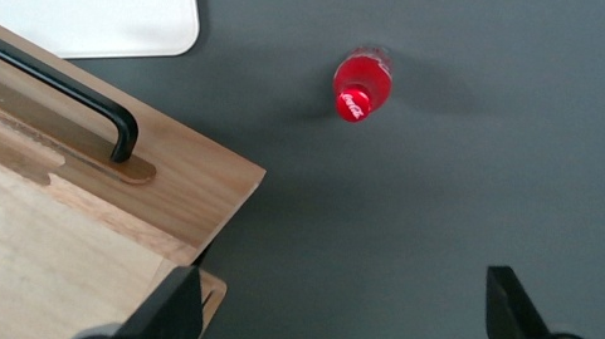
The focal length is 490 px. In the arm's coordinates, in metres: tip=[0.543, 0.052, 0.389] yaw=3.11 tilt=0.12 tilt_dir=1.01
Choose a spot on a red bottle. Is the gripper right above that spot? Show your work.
Red bottle: pixel (361, 84)
Going straight down, the gripper lands at: (375, 106)
Gap right in the image ≈ -0.012 m
Gap up in the image ≈ 0.017 m
Image right, in the arm's axes = (cos(yaw), sin(yaw)) = (cos(3.11), sin(3.11)) = (-1.000, 0.032)
Image up, in the arm's axes = (-sin(yaw), cos(yaw)) = (-0.032, -1.000)
Move = gap right * image right + gap up * image up = -0.012 * (-1.000, 0.032) + 0.017 * (-0.032, -1.000) = (0.011, -0.017) m
Goal = tip + move = (0.543, 0.052) + (0.011, -0.017) = (0.554, 0.035) m
Length of the move = sqrt(0.011^2 + (-0.017)^2) = 0.02025 m
Lined up (within 0.02 m)? 0.02025 >= 0.02, so no
